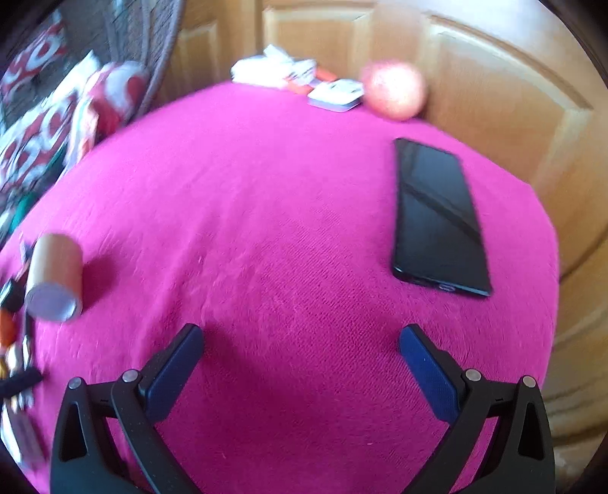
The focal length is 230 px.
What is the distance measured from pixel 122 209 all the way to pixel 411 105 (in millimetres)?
332

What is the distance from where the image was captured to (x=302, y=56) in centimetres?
30.3

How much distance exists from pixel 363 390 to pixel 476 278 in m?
0.10

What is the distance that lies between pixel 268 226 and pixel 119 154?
27.4cm

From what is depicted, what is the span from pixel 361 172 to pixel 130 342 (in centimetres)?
21.5

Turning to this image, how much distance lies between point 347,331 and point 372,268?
0.141ft

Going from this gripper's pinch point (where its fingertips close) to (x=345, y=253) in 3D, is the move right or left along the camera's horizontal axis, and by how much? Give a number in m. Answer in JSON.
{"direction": "right", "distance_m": 0.026}

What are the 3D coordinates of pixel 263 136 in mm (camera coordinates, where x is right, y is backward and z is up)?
(-40, -220, 126)

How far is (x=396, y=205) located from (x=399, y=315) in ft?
0.26

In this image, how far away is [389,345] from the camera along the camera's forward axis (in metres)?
0.11

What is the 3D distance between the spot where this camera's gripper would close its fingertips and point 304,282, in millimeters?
22

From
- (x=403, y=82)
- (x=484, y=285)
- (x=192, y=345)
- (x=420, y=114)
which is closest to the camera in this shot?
(x=192, y=345)

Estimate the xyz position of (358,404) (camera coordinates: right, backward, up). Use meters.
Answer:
(0.028, -0.096, -0.073)

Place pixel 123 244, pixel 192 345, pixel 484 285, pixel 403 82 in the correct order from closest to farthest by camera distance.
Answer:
pixel 192 345 → pixel 484 285 → pixel 123 244 → pixel 403 82

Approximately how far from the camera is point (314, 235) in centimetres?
15.2

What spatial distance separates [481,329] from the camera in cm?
11.2

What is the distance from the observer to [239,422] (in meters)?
0.09

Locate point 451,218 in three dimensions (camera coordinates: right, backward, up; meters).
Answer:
(0.113, -0.149, 0.028)

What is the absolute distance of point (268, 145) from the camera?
0.21 metres

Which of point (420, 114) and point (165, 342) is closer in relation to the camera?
point (165, 342)

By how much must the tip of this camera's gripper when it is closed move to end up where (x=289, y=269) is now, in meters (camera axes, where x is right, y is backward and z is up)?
(-0.008, -0.009, 0.029)

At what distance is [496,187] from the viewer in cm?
18.2

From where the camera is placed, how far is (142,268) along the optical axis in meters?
0.14

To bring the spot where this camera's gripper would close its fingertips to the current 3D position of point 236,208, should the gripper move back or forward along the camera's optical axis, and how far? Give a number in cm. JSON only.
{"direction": "forward", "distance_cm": 3.6}

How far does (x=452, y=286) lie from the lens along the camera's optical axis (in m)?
0.12

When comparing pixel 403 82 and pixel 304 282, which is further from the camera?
pixel 403 82

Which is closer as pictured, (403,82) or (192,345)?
(192,345)
